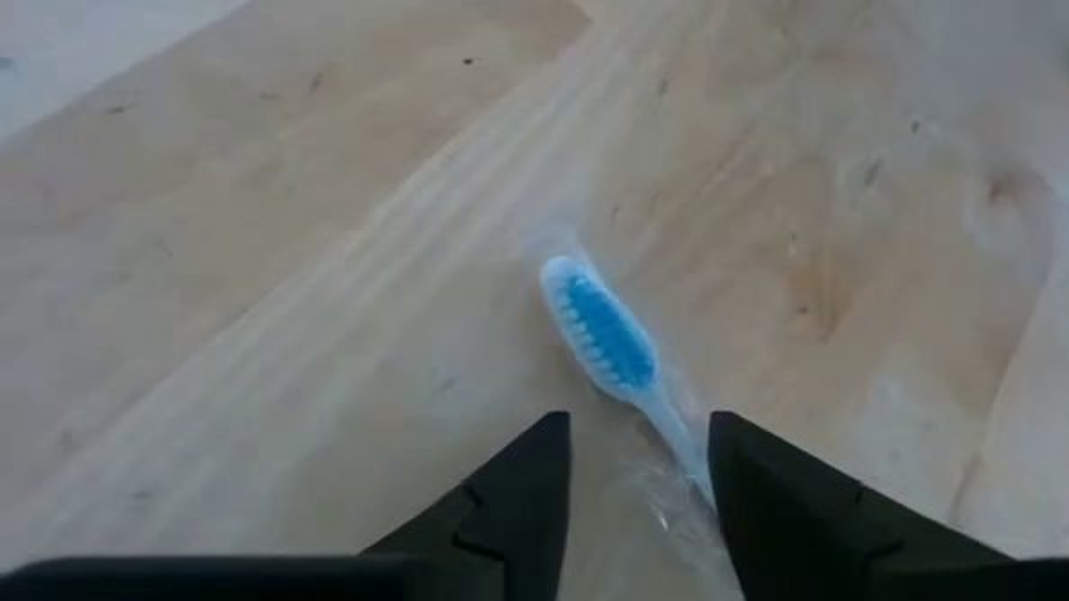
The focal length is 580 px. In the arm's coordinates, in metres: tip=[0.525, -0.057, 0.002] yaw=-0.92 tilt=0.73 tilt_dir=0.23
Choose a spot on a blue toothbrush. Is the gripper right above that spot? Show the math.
Blue toothbrush: pixel (605, 335)
Where the gripper would land: (632, 431)
Gap right in the image ~ -0.007 m
Gap up in the image ~ 0.018 m
Image right, in the arm's axes = (cos(yaw), sin(yaw)) = (cos(-0.92), sin(-0.92)) = (0.606, -0.796)
Image up, in the arm's axes = (-sin(yaw), cos(yaw)) = (0.796, 0.606)
Move = gap right * image right + gap up * image up = -0.007 * (0.606, -0.796) + 0.018 * (0.796, 0.606) = (0.010, 0.016) m
New position = tip + move = (0.525, -0.057) + (0.010, 0.016) = (0.535, -0.041) m
Distance to move = sqrt(0.010**2 + 0.016**2) = 0.019 m
Lined up (within 0.02 m)? 0.019 < 0.02, so yes
